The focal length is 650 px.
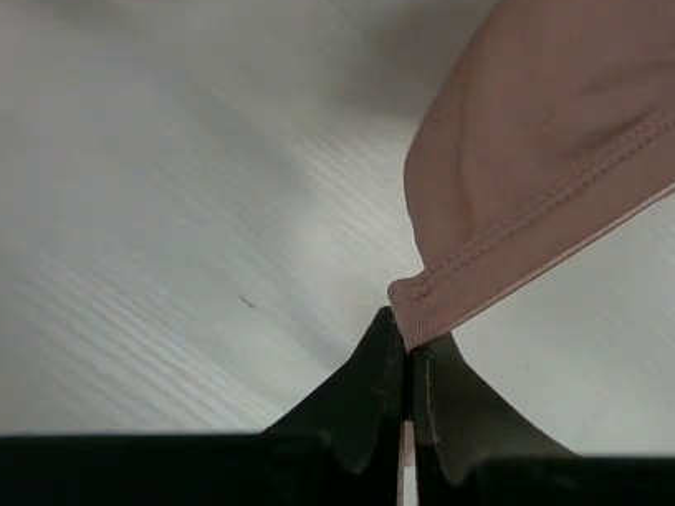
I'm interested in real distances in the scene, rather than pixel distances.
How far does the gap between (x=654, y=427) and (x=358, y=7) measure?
0.742 feet

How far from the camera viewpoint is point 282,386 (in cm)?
24.5

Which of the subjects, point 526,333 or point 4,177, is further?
point 526,333

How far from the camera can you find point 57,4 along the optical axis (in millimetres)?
197

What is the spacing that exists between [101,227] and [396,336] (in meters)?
0.13

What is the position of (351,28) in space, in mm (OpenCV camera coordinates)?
(5, -74, 214)

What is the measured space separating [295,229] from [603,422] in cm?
16.5

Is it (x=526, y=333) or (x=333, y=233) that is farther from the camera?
(x=526, y=333)

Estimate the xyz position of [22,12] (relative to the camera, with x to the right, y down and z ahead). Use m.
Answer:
(-0.091, -0.070, 0.196)

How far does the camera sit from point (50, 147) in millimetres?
208

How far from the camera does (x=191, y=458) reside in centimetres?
3.5

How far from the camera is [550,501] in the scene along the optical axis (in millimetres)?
31

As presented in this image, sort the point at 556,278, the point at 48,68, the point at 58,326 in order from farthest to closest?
1. the point at 556,278
2. the point at 58,326
3. the point at 48,68

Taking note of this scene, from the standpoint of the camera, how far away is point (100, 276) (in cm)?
22.1

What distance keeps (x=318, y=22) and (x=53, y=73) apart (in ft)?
0.27

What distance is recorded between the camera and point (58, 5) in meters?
0.20

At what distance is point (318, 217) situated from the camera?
22.9 cm
